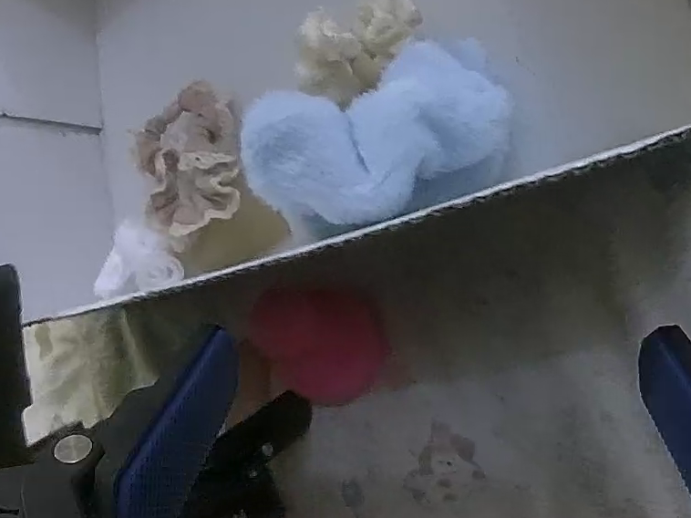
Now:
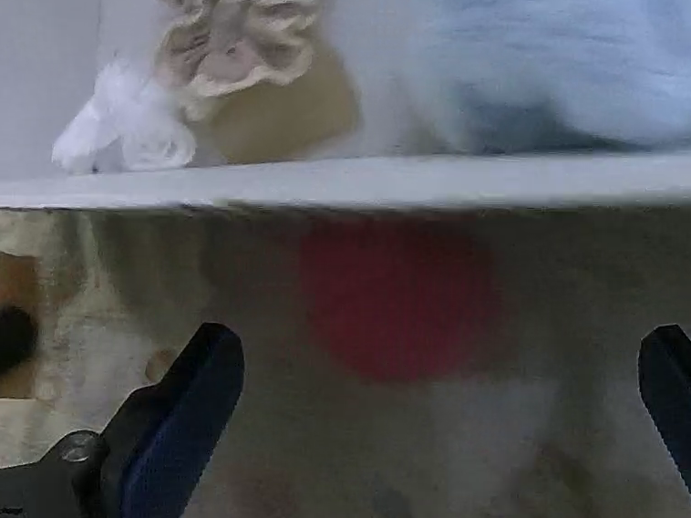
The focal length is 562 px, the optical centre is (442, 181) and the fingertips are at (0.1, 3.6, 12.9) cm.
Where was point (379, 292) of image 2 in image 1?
[310, 339]
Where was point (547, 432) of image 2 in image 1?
[439, 419]
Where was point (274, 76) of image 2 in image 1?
[219, 215]
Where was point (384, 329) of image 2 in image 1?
[318, 364]
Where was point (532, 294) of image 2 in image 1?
[410, 321]
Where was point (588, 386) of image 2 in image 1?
[461, 381]
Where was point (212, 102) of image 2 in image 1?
[186, 239]
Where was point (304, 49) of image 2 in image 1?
[234, 193]
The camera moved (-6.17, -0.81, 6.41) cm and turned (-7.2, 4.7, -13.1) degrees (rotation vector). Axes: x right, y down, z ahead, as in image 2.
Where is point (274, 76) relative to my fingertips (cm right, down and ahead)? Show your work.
Same point in image 1: (219, 215)
Lens distortion: too large to triangulate
Depth ≈ 14.5 cm
Right of the camera ≈ -4.5 cm
Down from the camera ≈ -2.8 cm
From the fingertips = (right, down, depth) − fingertips = (-4.5, -2.8, 14.5) − (0.1, 3.6, 12.9) = (-4.6, -6.4, 1.6) cm
Is that point where the fingertips would close? no
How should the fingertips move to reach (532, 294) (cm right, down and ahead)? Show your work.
Same point in image 1: (410, 321)
Lens distortion: small
With the camera's turn undone = (410, 321) rotated by (7.2, -4.7, 13.1) degrees = (342, 234)
Shift in x = 342 − 532 = -190 px
Pixels from centre = 342 − 442 = -100 px
Depth = (focal length × move right − pixels from centre × move ahead) ÷ shift = (562 × (-6.17) − (-100) × 6.41) ÷ (-190) = (-3467.54 − (-641)) ÷ (-190) = -2826.54 ÷ (-190) = 14.9 cm
Right of the camera = (x − centre x) × depth ÷ focal length = (532 − 442) × 14.9 ÷ 562 = 2.4 cm
Down from the camera = (y − centre y) × depth ÷ focal length = (294 − 181) × 14.9 ÷ 562 = 3.0 cm
From the fingertips = (right, down, depth) − fingertips = (2.4, 3.0, 14.9) − (0.1, 3.6, 12.9) = (2.3, -0.6, 2.0) cm
Is that point where the fingertips would close? no
